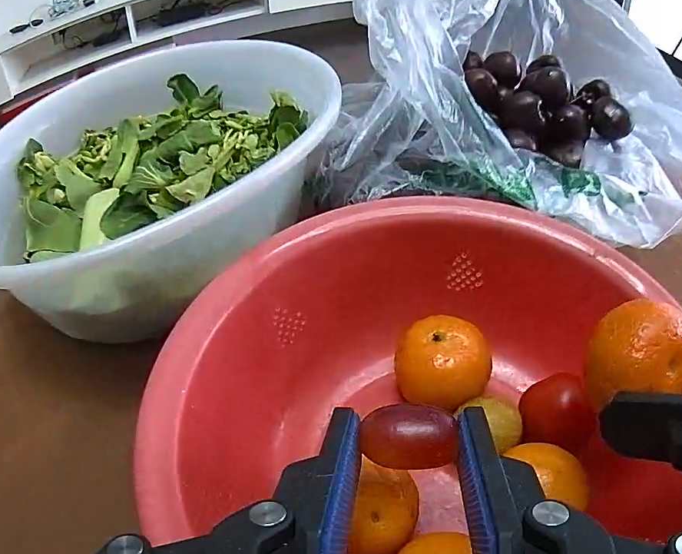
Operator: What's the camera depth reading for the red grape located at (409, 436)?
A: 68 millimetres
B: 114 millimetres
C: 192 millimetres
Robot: B
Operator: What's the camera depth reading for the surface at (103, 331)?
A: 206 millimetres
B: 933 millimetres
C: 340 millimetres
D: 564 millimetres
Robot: A
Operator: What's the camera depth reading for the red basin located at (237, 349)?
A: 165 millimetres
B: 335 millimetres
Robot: A
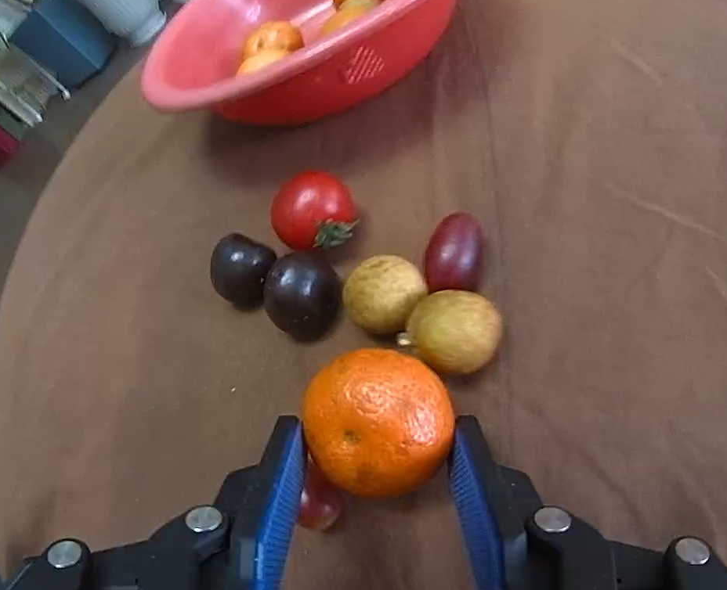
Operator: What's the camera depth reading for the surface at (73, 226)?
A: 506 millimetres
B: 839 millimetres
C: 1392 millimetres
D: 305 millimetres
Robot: D
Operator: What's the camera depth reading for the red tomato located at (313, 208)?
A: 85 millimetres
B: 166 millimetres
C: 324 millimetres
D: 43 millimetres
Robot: B
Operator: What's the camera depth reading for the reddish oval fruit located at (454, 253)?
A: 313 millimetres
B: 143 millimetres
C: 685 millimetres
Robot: B
